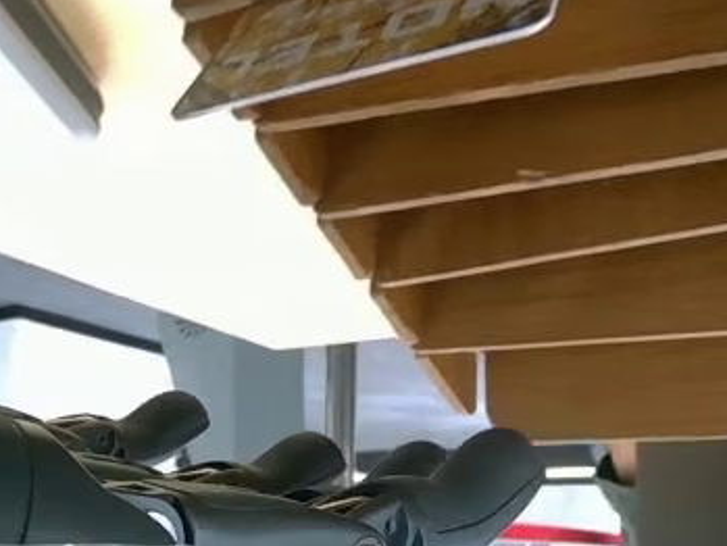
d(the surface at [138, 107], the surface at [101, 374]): 372 cm.
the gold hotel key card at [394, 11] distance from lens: 12 cm.
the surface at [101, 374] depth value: 388 cm.
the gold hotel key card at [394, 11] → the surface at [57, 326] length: 382 cm.
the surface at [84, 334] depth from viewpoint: 383 cm.
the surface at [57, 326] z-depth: 371 cm.
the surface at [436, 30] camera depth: 11 cm.
